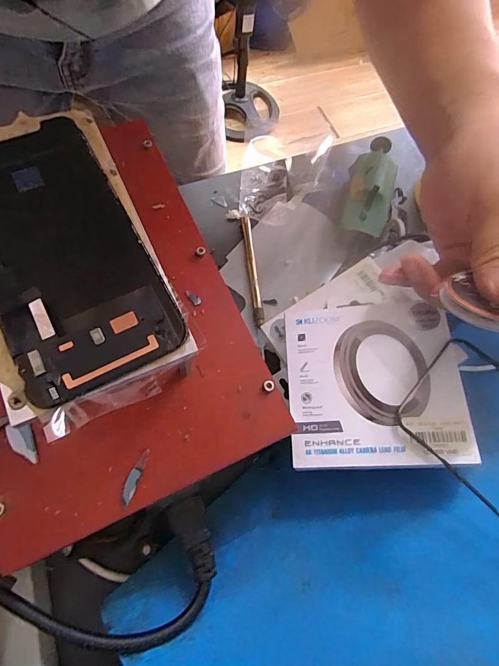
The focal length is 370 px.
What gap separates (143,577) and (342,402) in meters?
0.16

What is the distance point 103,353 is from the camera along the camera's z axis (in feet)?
0.51

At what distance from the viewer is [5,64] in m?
0.41

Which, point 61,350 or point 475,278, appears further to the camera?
point 475,278

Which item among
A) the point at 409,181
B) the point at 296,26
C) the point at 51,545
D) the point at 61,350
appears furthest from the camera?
the point at 296,26

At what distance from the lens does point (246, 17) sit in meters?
1.20

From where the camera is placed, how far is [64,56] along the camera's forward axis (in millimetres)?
401

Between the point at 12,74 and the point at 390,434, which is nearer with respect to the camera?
the point at 390,434

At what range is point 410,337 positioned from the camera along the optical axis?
23.6 centimetres

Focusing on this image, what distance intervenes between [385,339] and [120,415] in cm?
16.8

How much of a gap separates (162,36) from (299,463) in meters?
0.50

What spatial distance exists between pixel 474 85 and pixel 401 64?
81 mm

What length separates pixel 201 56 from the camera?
481mm

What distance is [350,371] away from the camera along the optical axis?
23.7 centimetres

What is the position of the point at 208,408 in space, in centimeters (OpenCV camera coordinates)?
(-2.3, 4.3, 21.0)

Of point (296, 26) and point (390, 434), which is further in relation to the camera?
point (296, 26)

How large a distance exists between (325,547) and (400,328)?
0.14 m

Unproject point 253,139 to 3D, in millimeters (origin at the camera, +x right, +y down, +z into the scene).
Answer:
(17, -791, 1502)

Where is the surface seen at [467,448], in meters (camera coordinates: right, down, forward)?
(0.122, 0.065, 0.206)

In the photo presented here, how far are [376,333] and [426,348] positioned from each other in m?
0.03

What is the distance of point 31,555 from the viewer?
17.7 cm

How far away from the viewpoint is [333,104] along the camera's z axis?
5.185 ft

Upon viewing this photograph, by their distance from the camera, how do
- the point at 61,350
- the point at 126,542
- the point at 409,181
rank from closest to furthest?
the point at 61,350 < the point at 126,542 < the point at 409,181
